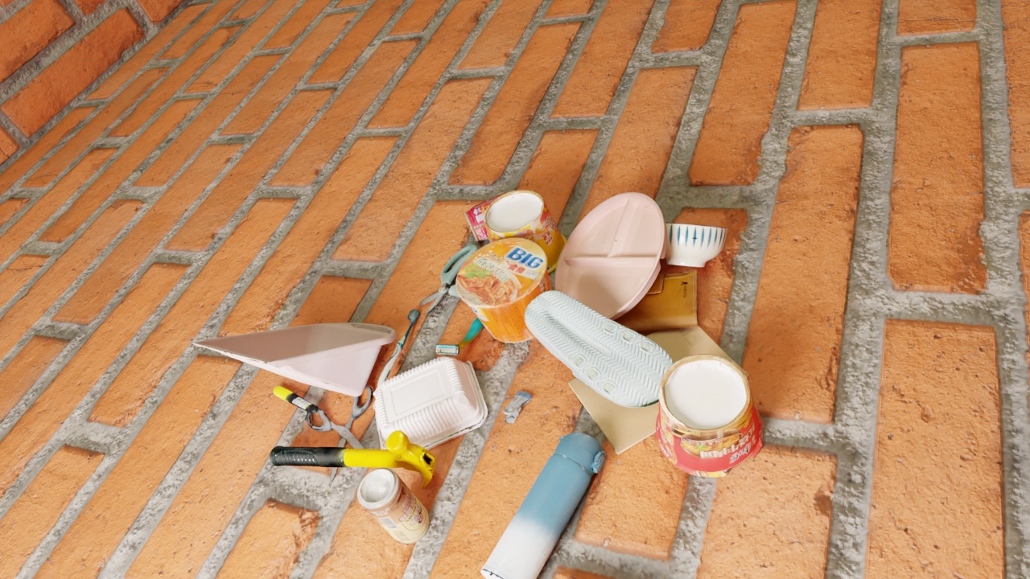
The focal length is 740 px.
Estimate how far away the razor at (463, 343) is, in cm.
120.5
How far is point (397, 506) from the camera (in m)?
0.954
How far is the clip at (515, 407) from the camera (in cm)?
109.7
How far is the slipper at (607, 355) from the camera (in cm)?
107.2
